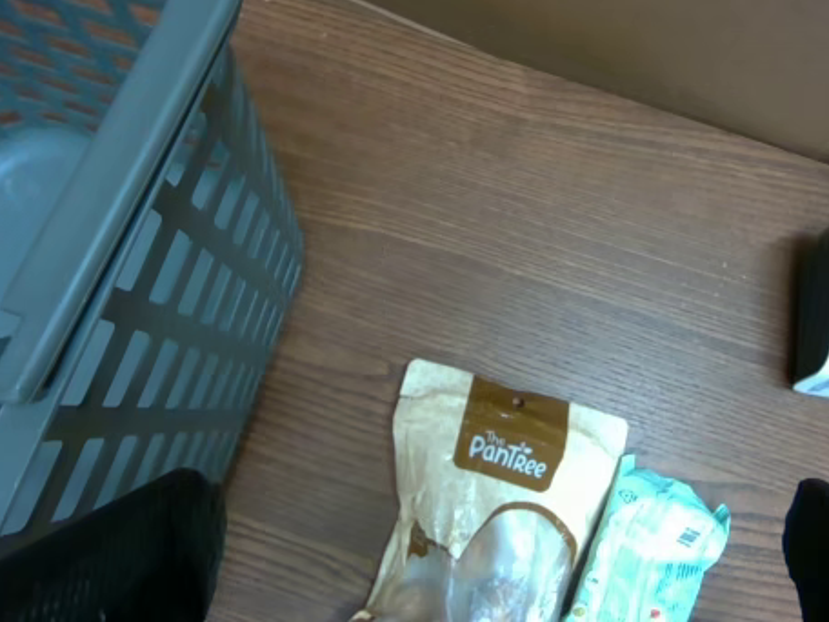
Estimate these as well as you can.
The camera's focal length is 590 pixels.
With respect to the gripper tips, the lateral displacement of the basket at (111, 242) is 3.5 inches to the left.
In the wrist camera frame, the gripper points at the basket at (111, 242) by going up.
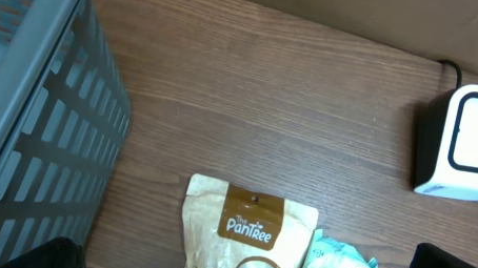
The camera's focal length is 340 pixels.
With respect to the gripper tips, the lateral displacement of the basket at (19, 105) is 3.5 inches to the left.
In the wrist camera frame, the gripper points at the basket at (19, 105) by going up.
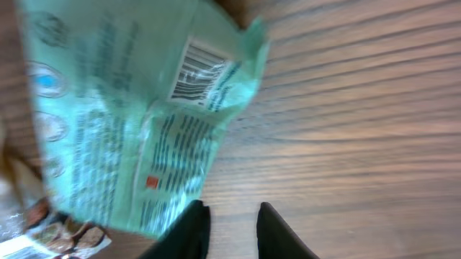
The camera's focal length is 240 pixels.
With respect to the gripper tips, the lateral displacement of the green packet at (146, 65) is 1.1 inches to the left.
In the wrist camera frame, the gripper points at the green packet at (146, 65) by going up.
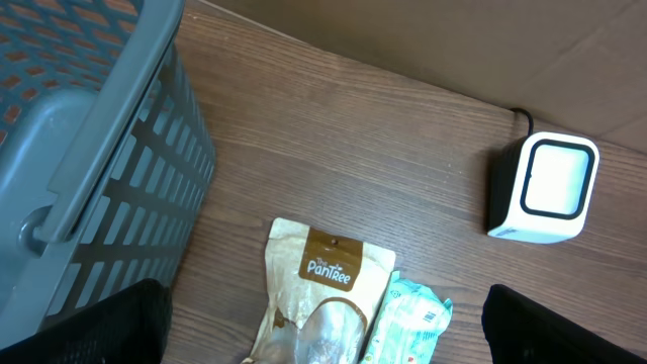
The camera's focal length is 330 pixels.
With respect to the gripper tips, the lateral displacement of the basket at (108, 152) is 3.5 inches to the left.
In the wrist camera frame, the gripper points at the basket at (108, 152) by going up.
